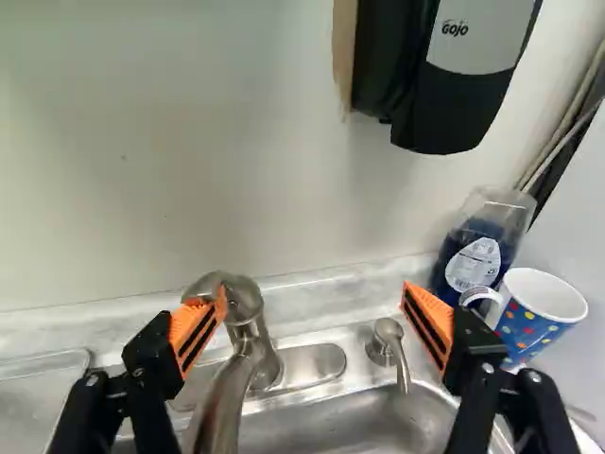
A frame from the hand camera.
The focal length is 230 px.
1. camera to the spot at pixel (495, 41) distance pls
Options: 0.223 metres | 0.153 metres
0.153 metres
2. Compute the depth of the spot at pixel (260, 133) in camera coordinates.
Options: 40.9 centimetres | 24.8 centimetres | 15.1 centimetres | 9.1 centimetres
24.8 centimetres
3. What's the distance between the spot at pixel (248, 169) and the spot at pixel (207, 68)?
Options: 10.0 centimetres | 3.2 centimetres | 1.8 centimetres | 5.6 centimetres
10.0 centimetres
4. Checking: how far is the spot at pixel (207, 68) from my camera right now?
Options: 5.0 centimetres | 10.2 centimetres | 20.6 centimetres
20.6 centimetres
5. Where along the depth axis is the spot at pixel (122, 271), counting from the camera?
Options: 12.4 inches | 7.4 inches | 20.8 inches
12.4 inches
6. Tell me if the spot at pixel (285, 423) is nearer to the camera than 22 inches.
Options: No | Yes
Yes
